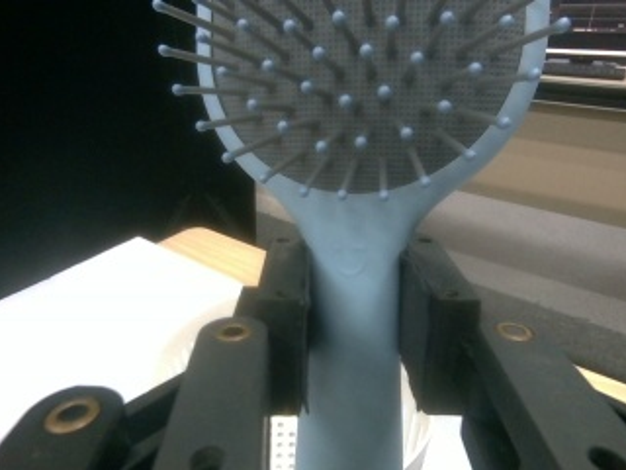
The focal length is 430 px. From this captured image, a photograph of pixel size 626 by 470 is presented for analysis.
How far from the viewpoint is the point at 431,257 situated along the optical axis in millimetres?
89

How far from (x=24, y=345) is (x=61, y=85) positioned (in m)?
0.742

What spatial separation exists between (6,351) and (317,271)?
429mm

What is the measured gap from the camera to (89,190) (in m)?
1.060

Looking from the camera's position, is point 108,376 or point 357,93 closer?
point 357,93

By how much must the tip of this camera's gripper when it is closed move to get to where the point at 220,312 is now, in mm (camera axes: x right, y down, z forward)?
(-72, 46, 176)

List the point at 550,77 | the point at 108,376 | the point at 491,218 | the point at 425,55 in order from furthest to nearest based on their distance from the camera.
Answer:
the point at 491,218
the point at 550,77
the point at 108,376
the point at 425,55

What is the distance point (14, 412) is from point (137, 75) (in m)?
0.930

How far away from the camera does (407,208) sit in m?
0.086

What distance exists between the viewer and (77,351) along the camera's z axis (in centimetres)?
39.5

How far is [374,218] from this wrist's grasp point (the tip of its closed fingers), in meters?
0.027

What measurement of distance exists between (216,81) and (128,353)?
1.214 ft

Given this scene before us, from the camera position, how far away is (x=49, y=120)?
3.067ft

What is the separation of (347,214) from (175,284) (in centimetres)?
44.2

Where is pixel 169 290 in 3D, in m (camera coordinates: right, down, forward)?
(-0.163, 0.063, 0.481)

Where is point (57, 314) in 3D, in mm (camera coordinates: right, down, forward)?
(-267, 83, 442)

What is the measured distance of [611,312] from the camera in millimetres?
1544

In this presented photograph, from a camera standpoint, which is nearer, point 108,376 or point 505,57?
point 505,57

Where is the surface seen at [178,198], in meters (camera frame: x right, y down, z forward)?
(-0.416, -0.112, 1.318)

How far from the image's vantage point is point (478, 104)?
8.0cm

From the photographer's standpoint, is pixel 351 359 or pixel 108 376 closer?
pixel 351 359

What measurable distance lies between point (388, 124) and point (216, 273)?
45.9 centimetres

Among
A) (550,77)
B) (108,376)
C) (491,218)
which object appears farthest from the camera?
(491,218)

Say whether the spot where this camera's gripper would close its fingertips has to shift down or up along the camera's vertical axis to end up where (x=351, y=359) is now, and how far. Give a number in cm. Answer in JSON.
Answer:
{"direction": "down", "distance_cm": 2.0}

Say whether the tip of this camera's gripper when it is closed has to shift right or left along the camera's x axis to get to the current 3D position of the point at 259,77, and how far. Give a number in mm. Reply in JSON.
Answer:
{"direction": "left", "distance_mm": 19}

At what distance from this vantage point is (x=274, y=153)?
0.087 meters

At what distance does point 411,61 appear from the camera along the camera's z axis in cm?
7.7
